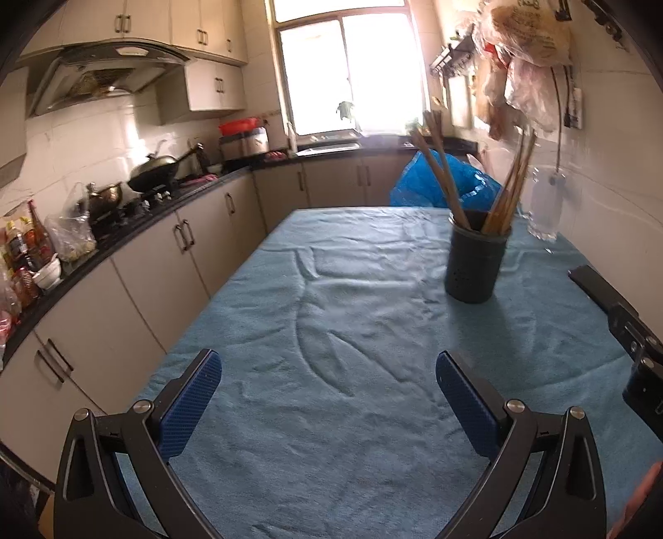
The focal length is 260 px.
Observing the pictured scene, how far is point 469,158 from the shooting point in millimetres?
1036

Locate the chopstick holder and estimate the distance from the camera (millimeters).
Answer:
[475,265], 265 millimeters

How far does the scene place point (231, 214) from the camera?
1359 mm

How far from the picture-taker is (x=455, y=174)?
2.498ft

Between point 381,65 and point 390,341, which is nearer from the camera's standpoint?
point 390,341

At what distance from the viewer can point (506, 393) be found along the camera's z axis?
0.18 m

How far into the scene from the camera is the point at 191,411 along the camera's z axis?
7.5cm

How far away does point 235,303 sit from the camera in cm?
35.2

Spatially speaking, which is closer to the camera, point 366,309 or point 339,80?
point 366,309

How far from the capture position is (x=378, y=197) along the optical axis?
4.921ft

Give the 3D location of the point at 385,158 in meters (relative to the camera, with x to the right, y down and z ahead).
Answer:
(0.334, -0.703, 1.360)

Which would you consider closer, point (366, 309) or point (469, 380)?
point (469, 380)

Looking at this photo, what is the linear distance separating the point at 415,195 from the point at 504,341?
2.140 feet

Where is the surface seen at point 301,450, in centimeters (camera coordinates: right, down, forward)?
(-2.3, 14.0, 17.1)

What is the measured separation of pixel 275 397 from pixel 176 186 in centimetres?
139.6

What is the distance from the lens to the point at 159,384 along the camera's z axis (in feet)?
0.75

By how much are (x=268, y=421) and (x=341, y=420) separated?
64 mm

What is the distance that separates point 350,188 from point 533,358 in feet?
4.77
